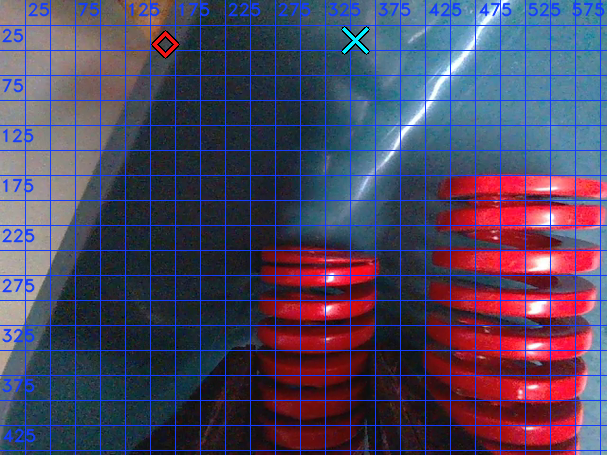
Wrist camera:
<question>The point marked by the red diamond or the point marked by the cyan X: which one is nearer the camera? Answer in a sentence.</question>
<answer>The point marked by the red diamond is closest.</answer>
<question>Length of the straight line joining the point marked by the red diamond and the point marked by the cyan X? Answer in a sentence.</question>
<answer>The distance is about 1.5 in.</answer>
